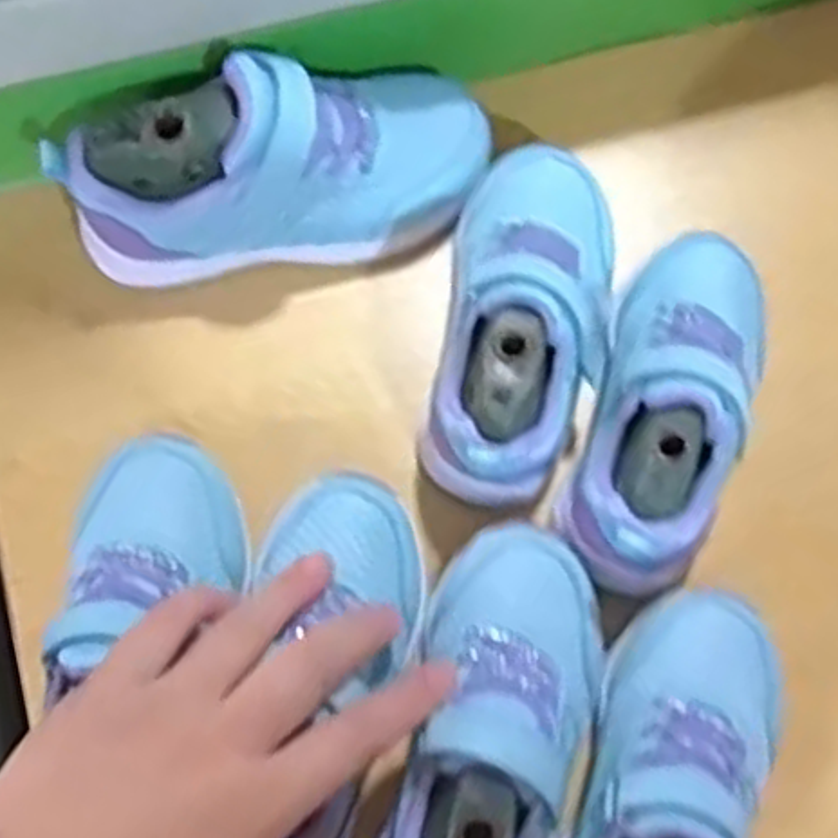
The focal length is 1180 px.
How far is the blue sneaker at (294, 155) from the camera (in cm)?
49.7
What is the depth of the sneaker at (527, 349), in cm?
48.5
